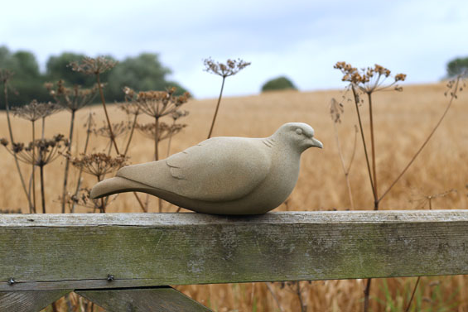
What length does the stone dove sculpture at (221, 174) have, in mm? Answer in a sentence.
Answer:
The maximum extent of the stone dove sculpture at (221, 174) is roughly 312 mm.
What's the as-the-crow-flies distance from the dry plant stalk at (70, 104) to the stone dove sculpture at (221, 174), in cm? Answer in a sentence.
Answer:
Measured in 3D, the distance from the dry plant stalk at (70, 104) to the stone dove sculpture at (221, 174) is 39.6 cm.
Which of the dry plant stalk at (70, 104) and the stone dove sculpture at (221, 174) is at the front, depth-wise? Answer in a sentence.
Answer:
Of the two, the dry plant stalk at (70, 104) and the stone dove sculpture at (221, 174), the one nearest the camera is the stone dove sculpture.
